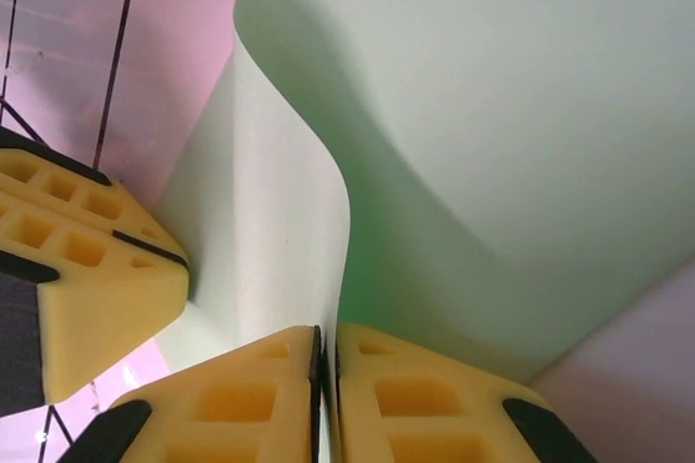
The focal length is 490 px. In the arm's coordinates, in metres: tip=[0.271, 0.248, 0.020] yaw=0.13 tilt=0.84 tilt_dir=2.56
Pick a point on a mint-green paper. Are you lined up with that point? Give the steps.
Mint-green paper: pixel (487, 35)
Going straight down, the gripper lands at: (358, 337)
Offset right in the picture ~ 0.029 m
Offset up in the picture ~ 0.056 m
Picture right, in the arm's axes = (cos(yaw), sin(yaw)) = (cos(0.13), sin(0.13)) = (0.992, 0.130)
Picture up, in the arm's axes = (-sin(yaw), cos(yaw)) = (-0.130, 0.992)
Move = offset right * picture right + offset up * picture up = 0.029 * (0.992, 0.130) + 0.056 * (-0.130, 0.992) = (0.021, 0.059) m
Goal = tip + move = (0.271, 0.248) + (0.021, 0.059) = (0.292, 0.307) m
Length of the move = sqrt(0.021**2 + 0.059**2) = 0.063 m
Lined up (within 0.02 m)? 0.063 >= 0.02, so no
